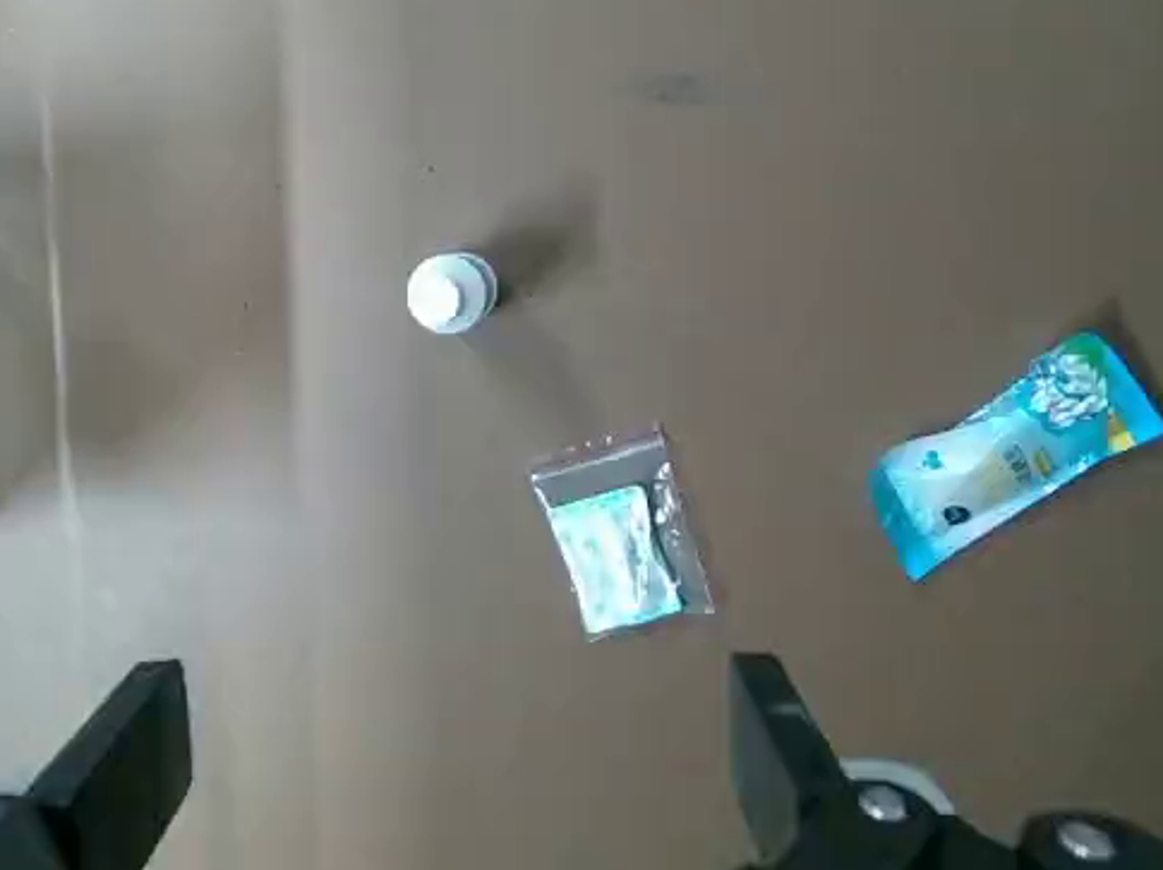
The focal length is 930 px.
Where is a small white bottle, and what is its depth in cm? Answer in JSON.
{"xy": [452, 288], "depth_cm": 50.2}
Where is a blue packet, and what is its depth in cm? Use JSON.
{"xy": [953, 485], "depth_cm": 56.8}
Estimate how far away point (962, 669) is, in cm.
58.9
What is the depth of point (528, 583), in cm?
61.5
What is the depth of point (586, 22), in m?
0.570
